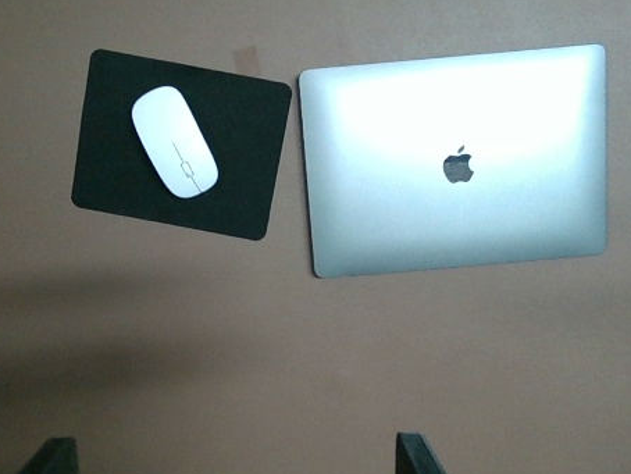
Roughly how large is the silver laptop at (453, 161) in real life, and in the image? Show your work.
Actual size ≈ 30.1 cm
Edge pixels: (307, 174), (605, 148)
Apparent size = sqrt((605 - 307)^2 + (174 - 148)^2) = 299 px
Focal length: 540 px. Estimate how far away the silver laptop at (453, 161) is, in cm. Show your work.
Depth = focal length * actual size / apparent size = 540 * 30.1 / 299 = 54.4 cm
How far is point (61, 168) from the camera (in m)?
0.555
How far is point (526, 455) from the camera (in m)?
0.592
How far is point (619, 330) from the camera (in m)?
0.570
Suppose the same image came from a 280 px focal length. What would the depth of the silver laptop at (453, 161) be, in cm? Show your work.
Depth = focal length * actual size / apparent size = 280 * 30.1 / 299 = 28.2 cm
